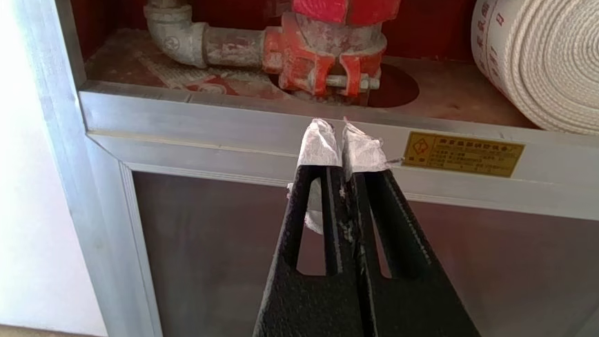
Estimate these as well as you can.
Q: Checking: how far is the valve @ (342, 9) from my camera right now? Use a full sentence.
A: From the viewpoint of this photo, the valve @ (342, 9) is 33.0 centimeters away.
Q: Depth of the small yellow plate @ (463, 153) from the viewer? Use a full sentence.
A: The estimated depth of the small yellow plate @ (463, 153) from the camera is 34.7 centimeters.
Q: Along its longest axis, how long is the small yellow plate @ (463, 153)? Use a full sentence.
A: Judging from the image, the small yellow plate @ (463, 153) is about 8.8 centimeters long.
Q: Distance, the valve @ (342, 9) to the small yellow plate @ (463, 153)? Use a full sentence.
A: The distance of the valve @ (342, 9) from the small yellow plate @ (463, 153) is about 14.3 centimeters.
